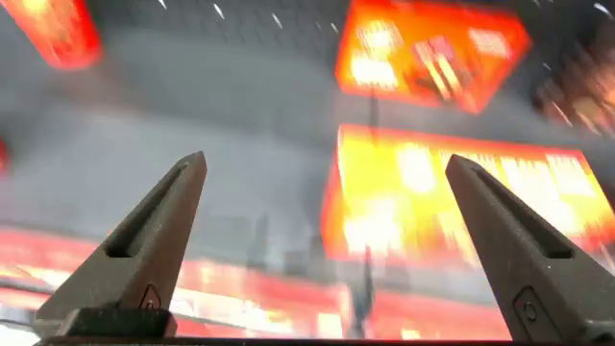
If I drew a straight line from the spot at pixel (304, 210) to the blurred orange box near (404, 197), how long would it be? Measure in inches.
Around 4.2 in, point to point.
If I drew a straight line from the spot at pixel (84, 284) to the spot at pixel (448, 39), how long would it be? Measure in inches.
Around 15.8 in, point to point.
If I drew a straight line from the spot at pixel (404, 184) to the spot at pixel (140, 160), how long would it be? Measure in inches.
Around 10.1 in, point to point.
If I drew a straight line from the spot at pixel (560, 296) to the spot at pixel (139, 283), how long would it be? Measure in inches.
Around 3.7 in, point to point.
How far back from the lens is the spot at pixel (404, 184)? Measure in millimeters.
235 mm from the camera.
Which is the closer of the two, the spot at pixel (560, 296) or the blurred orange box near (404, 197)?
The spot at pixel (560, 296) is nearer.
